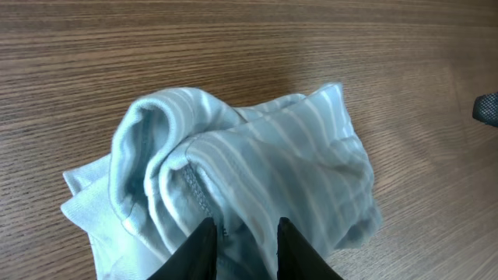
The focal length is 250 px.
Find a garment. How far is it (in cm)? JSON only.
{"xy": [247, 166], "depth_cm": 11.1}
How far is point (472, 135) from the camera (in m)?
0.287
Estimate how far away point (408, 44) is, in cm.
25.2
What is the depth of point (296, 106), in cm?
13.2
